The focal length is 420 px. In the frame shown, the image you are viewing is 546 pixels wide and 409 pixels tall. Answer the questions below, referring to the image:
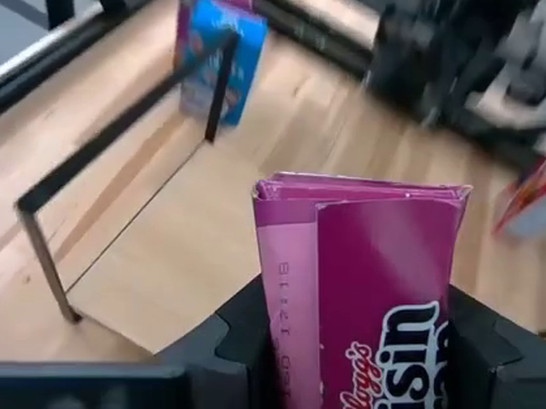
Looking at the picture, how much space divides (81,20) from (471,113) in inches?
21.55

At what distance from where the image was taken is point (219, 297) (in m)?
0.357

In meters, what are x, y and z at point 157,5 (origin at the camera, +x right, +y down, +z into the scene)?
(-0.157, -0.272, 0.594)

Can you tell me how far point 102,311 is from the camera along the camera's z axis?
328 mm

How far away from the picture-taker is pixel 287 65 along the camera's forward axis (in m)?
0.607

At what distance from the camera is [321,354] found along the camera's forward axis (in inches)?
2.70

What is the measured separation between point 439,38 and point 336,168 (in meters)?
0.195

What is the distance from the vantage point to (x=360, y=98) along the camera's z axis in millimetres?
616

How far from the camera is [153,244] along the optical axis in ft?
1.204

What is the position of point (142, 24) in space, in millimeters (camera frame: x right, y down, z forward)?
(-168, -235, 568)

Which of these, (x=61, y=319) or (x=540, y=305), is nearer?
(x=61, y=319)

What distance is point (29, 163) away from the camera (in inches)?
16.73

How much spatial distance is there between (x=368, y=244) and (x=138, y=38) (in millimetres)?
563

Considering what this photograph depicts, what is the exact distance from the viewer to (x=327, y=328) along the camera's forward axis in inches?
2.67

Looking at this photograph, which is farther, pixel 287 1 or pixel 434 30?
pixel 287 1

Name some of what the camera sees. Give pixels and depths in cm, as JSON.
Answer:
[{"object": "pink cereal box", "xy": [357, 296], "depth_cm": 6.7}]

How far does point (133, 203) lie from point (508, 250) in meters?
0.469
